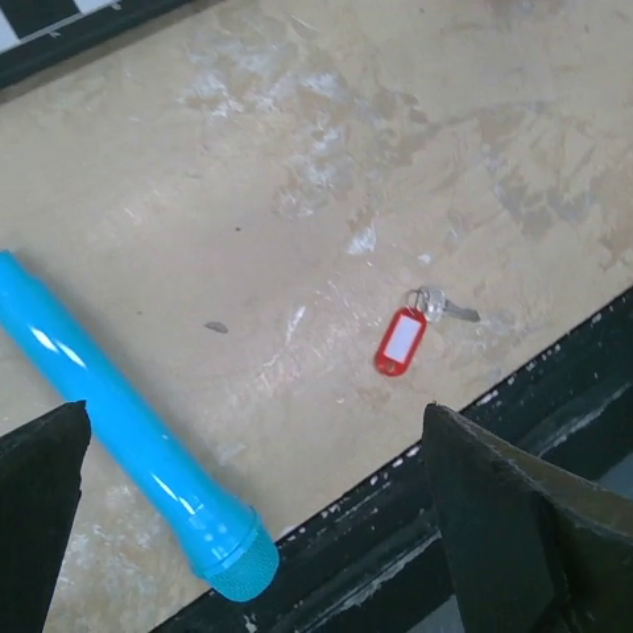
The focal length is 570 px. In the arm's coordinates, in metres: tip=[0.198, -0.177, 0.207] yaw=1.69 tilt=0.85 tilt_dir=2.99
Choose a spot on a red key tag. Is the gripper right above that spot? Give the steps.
Red key tag: at (402, 336)
Where the gripper would land: (172, 351)
Error right in the image: about 0.152 m
Error up in the image: about 0.007 m
Image right, in the arm's axes = (cos(yaw), sin(yaw)) = (cos(1.69), sin(1.69)) = (-0.119, 0.993)
Image up, in the arm's axes = (-sin(yaw), cos(yaw)) = (-0.993, -0.119)
Move = error right * image right + error up * image up = 0.152 * (-0.119, 0.993) + 0.007 * (-0.993, -0.119) = (-0.025, 0.150) m
New position = tip + move = (0.198, -0.177) + (-0.025, 0.150) = (0.173, -0.027) m
Length of the move = sqrt((-0.025)^2 + 0.150^2) = 0.152 m
Lined up (within 0.02 m)? 0.152 >= 0.02, so no
